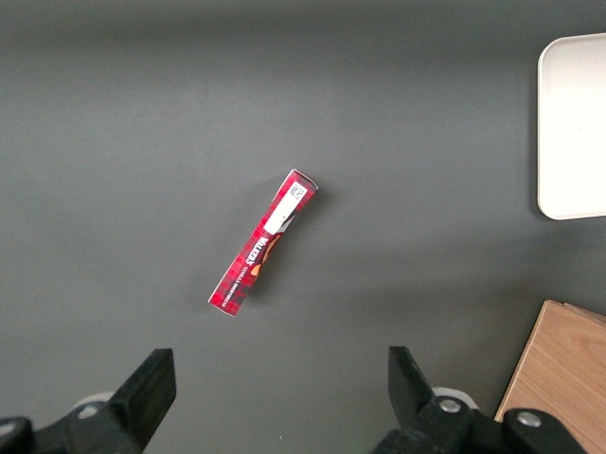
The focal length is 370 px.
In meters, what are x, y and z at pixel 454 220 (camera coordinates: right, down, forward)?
(0.229, -0.017, 0.565)

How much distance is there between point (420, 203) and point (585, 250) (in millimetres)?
280

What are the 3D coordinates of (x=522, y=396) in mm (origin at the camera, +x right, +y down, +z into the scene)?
(344, 263, 581)

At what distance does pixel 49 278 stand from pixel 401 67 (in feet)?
2.056

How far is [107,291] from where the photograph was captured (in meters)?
0.579

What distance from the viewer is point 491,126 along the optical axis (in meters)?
0.543

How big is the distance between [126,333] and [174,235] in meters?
0.183

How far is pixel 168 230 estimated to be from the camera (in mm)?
565

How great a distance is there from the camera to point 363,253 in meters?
0.573

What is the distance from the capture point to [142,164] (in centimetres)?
54.9

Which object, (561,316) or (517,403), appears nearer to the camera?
(561,316)

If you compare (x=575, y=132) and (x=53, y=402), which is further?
(x=53, y=402)

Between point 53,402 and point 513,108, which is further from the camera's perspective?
point 53,402

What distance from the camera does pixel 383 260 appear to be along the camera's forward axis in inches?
22.66

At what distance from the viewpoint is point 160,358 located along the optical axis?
5.05 inches

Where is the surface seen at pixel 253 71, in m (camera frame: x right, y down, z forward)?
(-0.076, -0.232, 0.529)

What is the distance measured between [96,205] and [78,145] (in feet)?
0.303

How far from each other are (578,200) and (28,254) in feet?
2.807

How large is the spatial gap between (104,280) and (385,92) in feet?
1.700

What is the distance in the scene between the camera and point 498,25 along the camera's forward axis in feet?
1.708

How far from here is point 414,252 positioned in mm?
573
